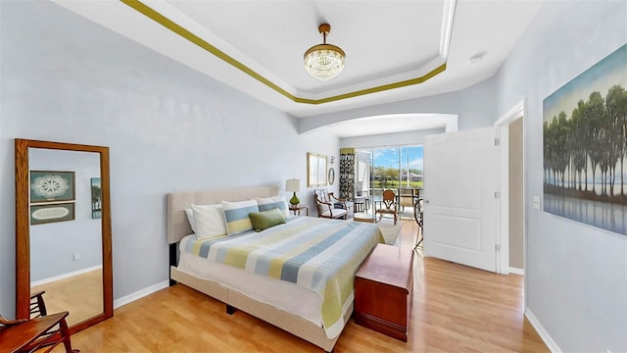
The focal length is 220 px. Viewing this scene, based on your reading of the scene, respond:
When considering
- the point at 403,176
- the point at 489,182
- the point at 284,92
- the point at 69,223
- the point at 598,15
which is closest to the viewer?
the point at 598,15

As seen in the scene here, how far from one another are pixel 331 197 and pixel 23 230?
19.9ft

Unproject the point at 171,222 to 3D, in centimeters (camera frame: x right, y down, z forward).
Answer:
(-173, 56, 268)

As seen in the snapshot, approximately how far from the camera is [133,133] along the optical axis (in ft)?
7.93

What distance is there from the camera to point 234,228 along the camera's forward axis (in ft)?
9.06

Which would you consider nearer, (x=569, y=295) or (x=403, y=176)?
(x=569, y=295)

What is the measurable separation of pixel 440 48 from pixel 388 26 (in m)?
0.83

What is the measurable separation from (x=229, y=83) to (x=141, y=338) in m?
3.24

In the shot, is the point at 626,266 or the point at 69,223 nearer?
the point at 626,266

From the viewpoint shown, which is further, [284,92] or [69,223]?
[284,92]

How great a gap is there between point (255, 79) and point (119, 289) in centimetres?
306

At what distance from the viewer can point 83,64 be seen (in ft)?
6.79

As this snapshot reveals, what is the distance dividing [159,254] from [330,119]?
152 inches

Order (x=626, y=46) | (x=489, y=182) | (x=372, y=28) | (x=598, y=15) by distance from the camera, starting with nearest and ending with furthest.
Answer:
1. (x=626, y=46)
2. (x=598, y=15)
3. (x=372, y=28)
4. (x=489, y=182)

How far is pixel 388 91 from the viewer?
3688 mm

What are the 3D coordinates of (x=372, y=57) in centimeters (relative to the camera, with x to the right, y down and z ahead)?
(83, -166, 306)

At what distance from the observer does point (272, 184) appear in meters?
4.56

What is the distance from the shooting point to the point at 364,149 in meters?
7.68

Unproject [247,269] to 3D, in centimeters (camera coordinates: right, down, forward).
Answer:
(-61, 86, 203)

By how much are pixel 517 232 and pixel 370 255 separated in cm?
227

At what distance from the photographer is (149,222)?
2555mm

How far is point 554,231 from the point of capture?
65.9 inches

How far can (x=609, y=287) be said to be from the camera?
1158 mm
